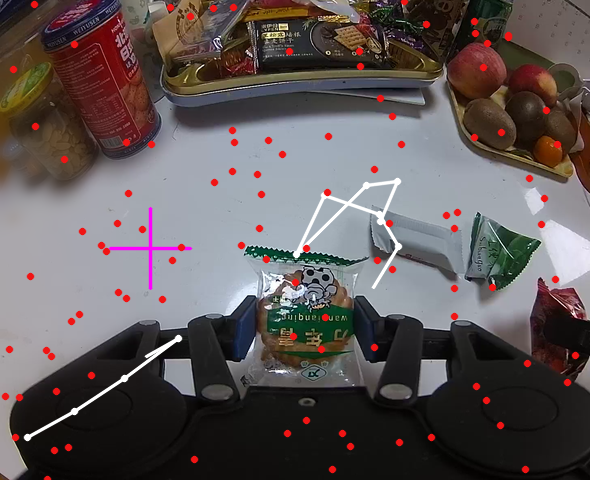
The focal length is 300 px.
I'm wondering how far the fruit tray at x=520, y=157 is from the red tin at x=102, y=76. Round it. ~17 inches
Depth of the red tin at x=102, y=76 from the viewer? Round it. ~7 inches
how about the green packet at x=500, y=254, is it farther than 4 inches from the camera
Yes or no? Yes
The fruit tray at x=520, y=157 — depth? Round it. ~10 inches
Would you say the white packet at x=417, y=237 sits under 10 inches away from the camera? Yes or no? Yes
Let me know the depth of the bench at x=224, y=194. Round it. ~10 inches
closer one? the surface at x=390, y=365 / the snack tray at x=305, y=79 The surface at x=390, y=365
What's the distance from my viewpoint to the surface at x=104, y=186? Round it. ~10 inches
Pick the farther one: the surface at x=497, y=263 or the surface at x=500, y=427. The surface at x=497, y=263
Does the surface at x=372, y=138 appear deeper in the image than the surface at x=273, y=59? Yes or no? Yes
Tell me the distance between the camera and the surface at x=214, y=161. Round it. ~10 inches
